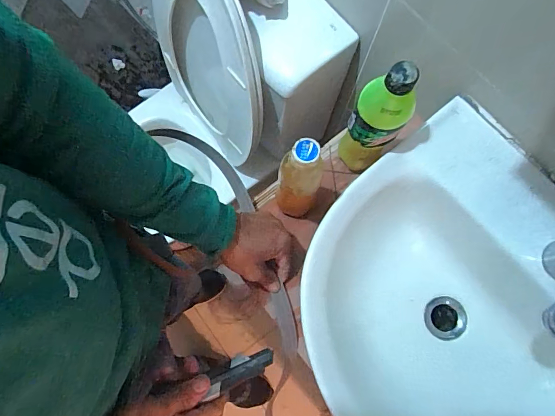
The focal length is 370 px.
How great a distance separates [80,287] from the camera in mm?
284

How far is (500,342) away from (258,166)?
1.912ft

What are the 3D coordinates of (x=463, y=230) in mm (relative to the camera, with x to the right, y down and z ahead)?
(282, 34, 577)

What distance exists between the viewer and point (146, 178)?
34.0 centimetres

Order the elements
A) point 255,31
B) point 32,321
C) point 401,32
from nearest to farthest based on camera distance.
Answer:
point 32,321 < point 401,32 < point 255,31

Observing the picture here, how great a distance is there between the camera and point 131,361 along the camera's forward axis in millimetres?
380

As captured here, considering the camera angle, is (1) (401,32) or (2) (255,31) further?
(2) (255,31)

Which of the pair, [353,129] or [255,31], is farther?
[255,31]

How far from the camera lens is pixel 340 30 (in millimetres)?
599

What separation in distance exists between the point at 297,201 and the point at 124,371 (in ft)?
1.067

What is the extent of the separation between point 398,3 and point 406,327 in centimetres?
46.1

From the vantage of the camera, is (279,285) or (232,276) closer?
(279,285)

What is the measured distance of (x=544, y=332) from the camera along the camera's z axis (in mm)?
529

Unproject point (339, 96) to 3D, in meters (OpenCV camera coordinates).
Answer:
(0.123, -0.224, 0.745)

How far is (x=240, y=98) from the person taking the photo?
913mm

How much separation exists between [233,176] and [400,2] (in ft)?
1.093

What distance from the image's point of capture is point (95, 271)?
31.2 centimetres

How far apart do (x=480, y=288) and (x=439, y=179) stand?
0.202m

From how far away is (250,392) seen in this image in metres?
1.128

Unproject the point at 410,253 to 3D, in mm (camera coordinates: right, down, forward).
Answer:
(202, 70, 574)

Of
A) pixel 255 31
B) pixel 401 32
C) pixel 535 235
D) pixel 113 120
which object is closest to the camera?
pixel 113 120

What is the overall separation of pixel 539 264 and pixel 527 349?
0.502 feet

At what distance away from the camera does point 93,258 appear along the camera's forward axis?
1.039ft
